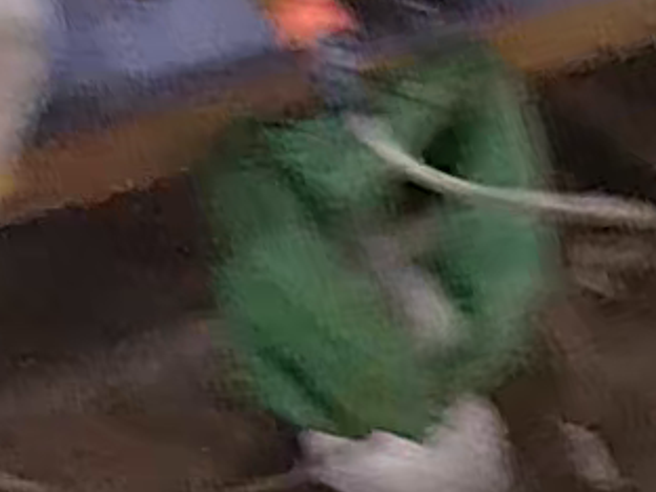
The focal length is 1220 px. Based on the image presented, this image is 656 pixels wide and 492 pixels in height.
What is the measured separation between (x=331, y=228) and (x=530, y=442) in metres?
0.527

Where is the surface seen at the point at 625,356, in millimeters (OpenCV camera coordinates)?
(405, 150, 1651)

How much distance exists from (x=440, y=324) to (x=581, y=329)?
825mm

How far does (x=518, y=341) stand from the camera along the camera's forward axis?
2.860 ft

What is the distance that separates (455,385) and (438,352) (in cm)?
3.1

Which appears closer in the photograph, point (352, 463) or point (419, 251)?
point (419, 251)

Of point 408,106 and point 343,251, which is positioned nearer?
point 408,106

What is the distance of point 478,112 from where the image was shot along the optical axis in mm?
764

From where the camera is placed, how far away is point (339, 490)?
128.4cm

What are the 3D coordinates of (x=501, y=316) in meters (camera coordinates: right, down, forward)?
(0.123, 0.050, 0.865)

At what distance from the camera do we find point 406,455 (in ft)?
4.112

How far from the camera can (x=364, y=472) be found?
1.266 m

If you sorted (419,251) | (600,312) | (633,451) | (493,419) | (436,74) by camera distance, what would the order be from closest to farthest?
(436,74) → (419,251) → (493,419) → (633,451) → (600,312)

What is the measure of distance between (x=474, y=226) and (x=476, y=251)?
0.021m

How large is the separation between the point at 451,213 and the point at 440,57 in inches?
5.26

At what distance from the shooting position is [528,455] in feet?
4.108

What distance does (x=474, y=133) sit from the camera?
2.541 feet

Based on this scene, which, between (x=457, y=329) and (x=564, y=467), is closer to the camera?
(x=457, y=329)

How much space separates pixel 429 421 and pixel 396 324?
86 millimetres

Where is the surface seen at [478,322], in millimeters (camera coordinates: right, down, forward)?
(107, 55, 869)

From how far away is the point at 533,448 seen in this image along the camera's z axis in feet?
4.106

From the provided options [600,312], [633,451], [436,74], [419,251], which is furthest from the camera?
[600,312]

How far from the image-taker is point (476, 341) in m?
0.871
